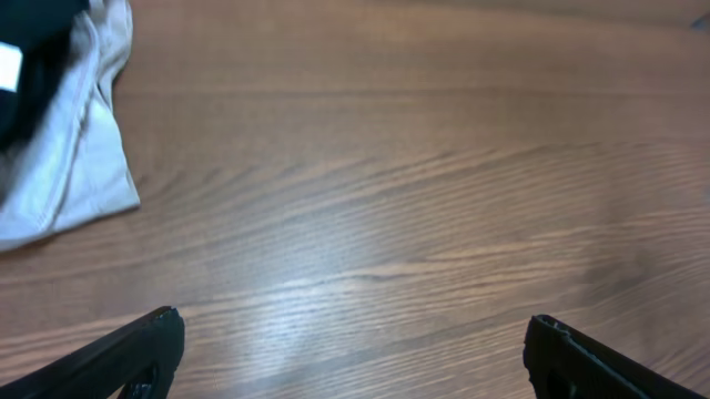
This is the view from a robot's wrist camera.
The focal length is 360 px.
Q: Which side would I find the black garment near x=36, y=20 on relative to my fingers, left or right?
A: left
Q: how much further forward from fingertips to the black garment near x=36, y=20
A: 20.9 centimetres
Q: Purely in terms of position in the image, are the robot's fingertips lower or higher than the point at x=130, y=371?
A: higher
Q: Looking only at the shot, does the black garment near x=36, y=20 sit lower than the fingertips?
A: no
